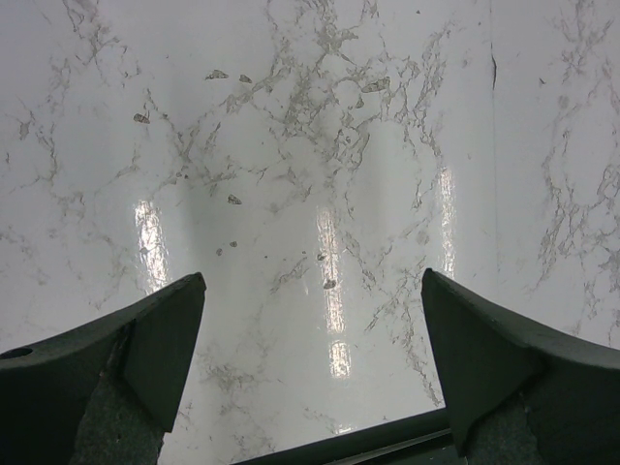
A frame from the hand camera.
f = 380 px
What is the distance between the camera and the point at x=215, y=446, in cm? 31 centimetres
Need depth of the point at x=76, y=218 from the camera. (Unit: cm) 26 centimetres
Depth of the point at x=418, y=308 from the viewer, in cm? 34 centimetres
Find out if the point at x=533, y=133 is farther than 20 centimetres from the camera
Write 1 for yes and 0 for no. 1
